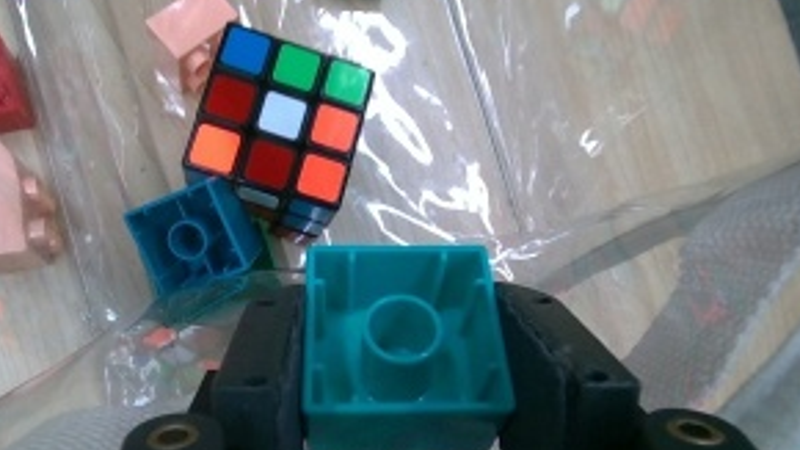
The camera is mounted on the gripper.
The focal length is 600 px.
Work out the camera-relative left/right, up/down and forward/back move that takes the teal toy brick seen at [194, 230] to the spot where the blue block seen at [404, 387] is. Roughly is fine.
60 millimetres to the right, 34 millimetres down, 110 millimetres back.
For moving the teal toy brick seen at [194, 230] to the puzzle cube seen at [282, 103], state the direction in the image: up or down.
Up.
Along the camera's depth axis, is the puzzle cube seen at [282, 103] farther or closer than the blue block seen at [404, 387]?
Farther.
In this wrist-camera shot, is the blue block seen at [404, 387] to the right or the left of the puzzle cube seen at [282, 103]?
Right.
